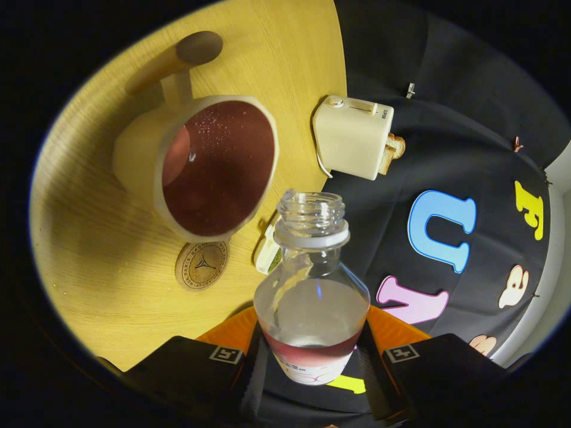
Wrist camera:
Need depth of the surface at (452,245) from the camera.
19.1 inches.
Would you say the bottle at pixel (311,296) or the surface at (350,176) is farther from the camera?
The surface at (350,176).
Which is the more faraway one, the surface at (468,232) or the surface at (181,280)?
The surface at (468,232).
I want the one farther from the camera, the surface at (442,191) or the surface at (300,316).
The surface at (442,191).
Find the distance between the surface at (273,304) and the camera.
3.4 inches.
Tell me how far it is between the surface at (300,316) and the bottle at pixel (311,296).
0.5 inches.
